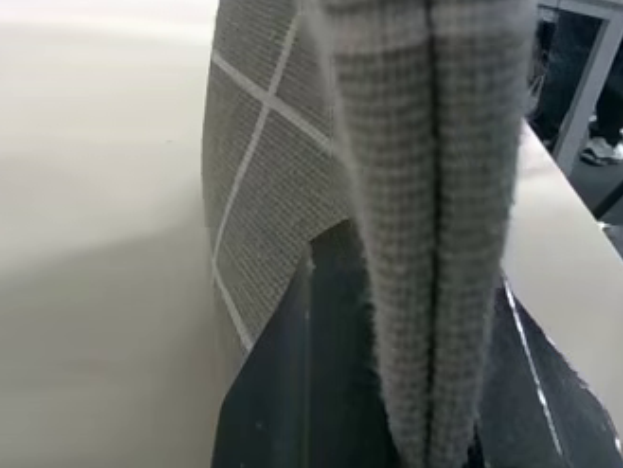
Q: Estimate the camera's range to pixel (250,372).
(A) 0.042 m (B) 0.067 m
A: B
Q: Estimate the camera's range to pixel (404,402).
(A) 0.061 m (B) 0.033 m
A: A
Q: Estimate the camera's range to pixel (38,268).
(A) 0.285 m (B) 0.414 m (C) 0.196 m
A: C
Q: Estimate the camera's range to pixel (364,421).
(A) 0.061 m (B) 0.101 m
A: A
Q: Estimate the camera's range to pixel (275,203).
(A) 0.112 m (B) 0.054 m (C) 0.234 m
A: A
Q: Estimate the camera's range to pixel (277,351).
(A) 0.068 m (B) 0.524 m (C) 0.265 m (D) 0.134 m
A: A
